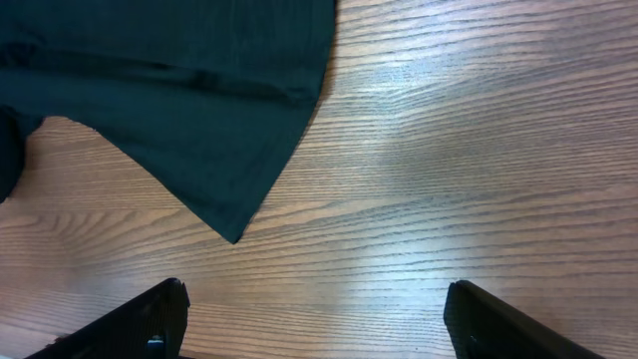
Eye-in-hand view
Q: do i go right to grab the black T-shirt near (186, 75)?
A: Nope.
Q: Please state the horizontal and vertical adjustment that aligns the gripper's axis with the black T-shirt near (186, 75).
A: Left 130 mm; up 31 mm.
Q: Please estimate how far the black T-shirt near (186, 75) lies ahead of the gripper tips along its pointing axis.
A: 260 mm.
